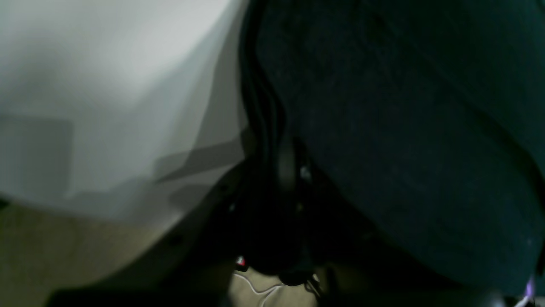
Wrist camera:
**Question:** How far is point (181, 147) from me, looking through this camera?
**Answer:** 110 mm.

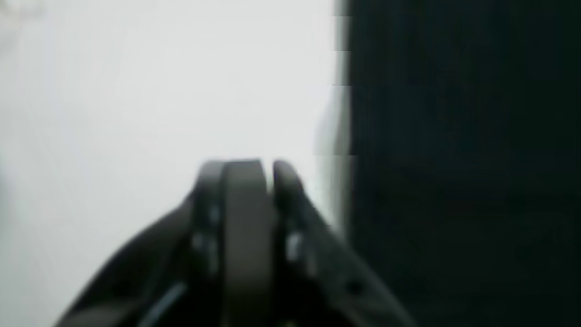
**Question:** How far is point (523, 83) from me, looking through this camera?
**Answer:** 222 mm.

